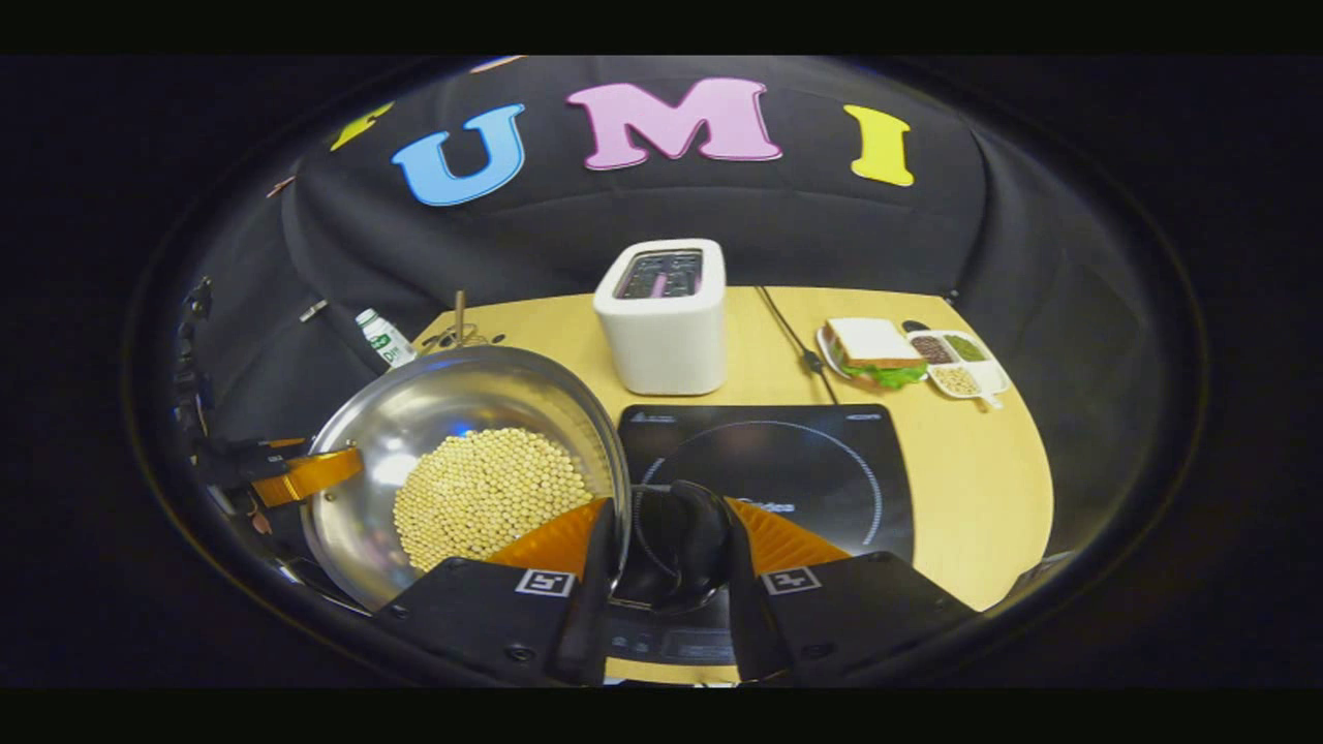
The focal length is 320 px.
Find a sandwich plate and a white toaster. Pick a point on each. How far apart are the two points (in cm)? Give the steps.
Sandwich plate: pixel (873, 348), depth ≈ 30.2 cm
White toaster: pixel (662, 314), depth ≈ 26.0 cm
Difference across the image ≈ 25.2 cm
Depth difference = 30.2 − 26.0 = 4.2 cm
Straight-line distance = √(difference across the image² + depth difference²) = √(25.2² + 4.2²) = 25.5 cm
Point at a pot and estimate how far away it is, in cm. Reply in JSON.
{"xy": [444, 398], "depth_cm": 21.0}
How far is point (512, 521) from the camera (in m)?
0.167
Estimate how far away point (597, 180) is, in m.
0.437
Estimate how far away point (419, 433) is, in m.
0.202
